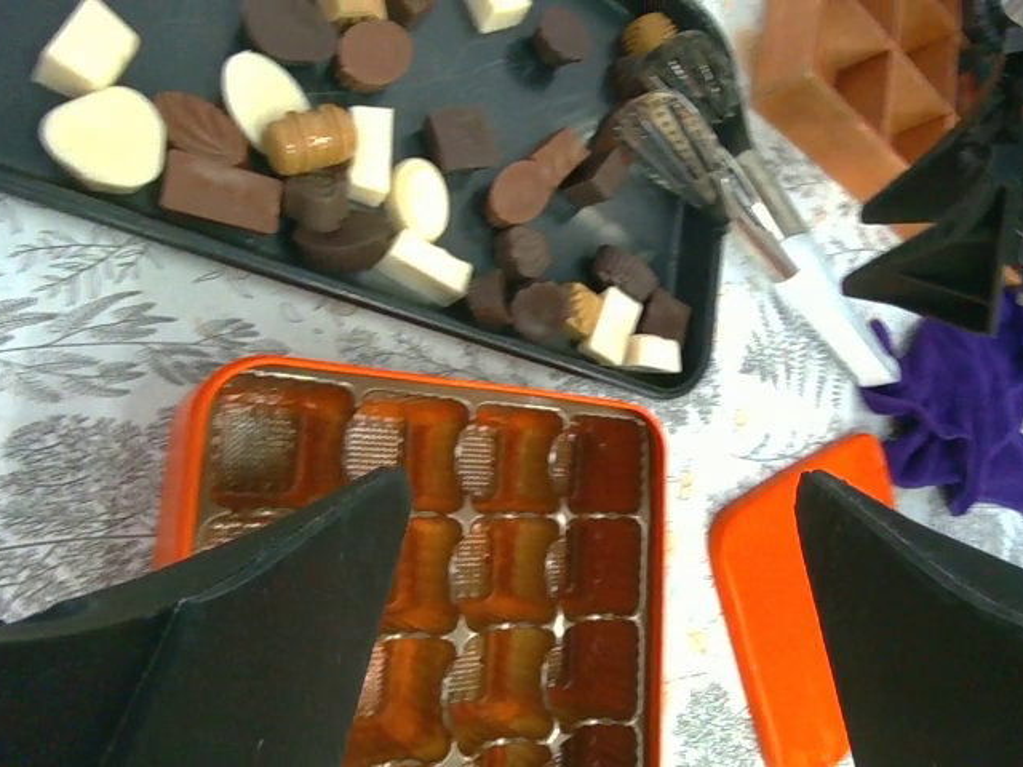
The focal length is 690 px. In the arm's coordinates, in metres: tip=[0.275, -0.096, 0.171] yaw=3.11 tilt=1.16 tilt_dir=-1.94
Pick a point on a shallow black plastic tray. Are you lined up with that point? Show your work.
Shallow black plastic tray: pixel (475, 67)
Going straight down, the gripper lands at: (358, 492)
Error right in the picture ≈ 0.040 m
Error up in the picture ≈ 0.203 m
Picture right, in the arm's axes = (cos(yaw), sin(yaw)) = (cos(3.11), sin(3.11)) = (-1.000, 0.032)
Picture up, in the arm's axes = (-sin(yaw), cos(yaw)) = (-0.032, -1.000)
Move = error right × picture right + error up × picture up = 0.040 × (-1.000, 0.032) + 0.203 × (-0.032, -1.000) = (-0.046, -0.202) m
Target = tip + move = (0.275, -0.096) + (-0.046, -0.202) = (0.229, -0.298) m
Length of the move = √((-0.046)² + (-0.202)²) = 0.207 m
Lined up (within 0.02 m)? 0.207 ≥ 0.02, so no
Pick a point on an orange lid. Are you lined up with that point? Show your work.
Orange lid: pixel (756, 547)
Going straight down, the gripper lands at: (358, 492)
Error right in the picture ≈ 0.231 m
Error up in the picture ≈ -0.028 m
Picture right, in the arm's axes = (cos(yaw), sin(yaw)) = (cos(3.11), sin(3.11)) = (-1.000, 0.032)
Picture up, in the arm's axes = (-sin(yaw), cos(yaw)) = (-0.032, -1.000)
Move = error right × picture right + error up × picture up = 0.231 × (-1.000, 0.032) + (-0.028) × (-0.032, -1.000) = (-0.230, 0.035) m
Target = tip + move = (0.275, -0.096) + (-0.230, 0.035) = (0.045, -0.061) m
Length of the move = √((-0.230)² + 0.035²) = 0.233 m
Lined up (within 0.02 m)? 0.233 ≥ 0.02, so no
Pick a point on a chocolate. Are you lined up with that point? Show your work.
Chocolate: pixel (461, 139)
Going straight down, the gripper lands at: (358, 492)
Error right in the picture ≈ 0.027 m
Error up in the picture ≈ 0.154 m
Picture right, in the arm's axes = (cos(yaw), sin(yaw)) = (cos(3.11), sin(3.11)) = (-1.000, 0.032)
Picture up, in the arm's axes = (-sin(yaw), cos(yaw)) = (-0.032, -1.000)
Move = error right × picture right + error up × picture up = 0.027 × (-1.000, 0.032) + 0.154 × (-0.032, -1.000) = (-0.032, -0.153) m
Target = tip + move = (0.275, -0.096) + (-0.032, -0.153) = (0.243, -0.249) m
Length of the move = √((-0.032)² + (-0.153)²) = 0.156 m
Lined up (within 0.02 m)? 0.156 ≥ 0.02, so no
